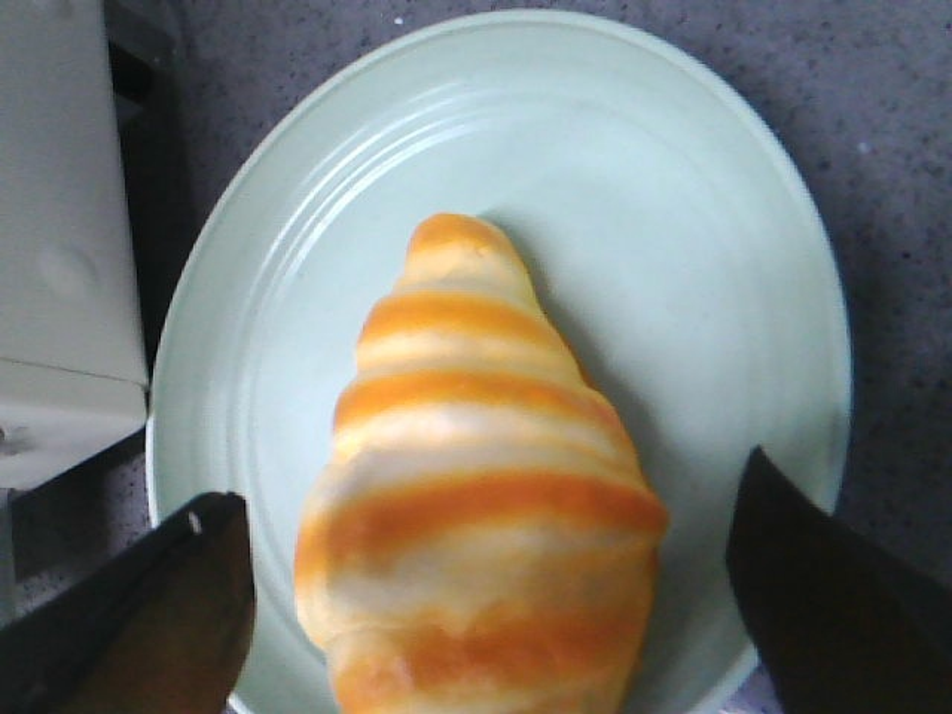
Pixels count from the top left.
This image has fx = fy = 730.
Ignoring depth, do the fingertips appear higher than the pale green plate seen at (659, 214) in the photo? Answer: no
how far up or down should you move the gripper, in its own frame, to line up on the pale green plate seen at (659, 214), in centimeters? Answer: up 3.5
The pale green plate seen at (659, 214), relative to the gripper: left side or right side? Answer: right
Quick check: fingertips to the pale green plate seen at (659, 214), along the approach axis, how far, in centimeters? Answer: 8.7
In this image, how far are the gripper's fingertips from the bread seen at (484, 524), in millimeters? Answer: 11
